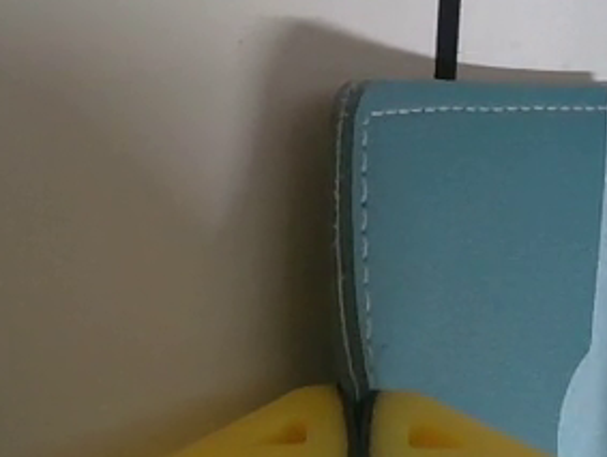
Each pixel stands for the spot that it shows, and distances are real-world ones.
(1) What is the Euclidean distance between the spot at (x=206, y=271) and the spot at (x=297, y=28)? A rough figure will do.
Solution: 0.03 m
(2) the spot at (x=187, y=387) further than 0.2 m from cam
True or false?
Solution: False
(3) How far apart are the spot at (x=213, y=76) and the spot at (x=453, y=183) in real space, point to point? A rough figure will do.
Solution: 0.04 m
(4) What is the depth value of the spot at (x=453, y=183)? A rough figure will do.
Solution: 0.11 m
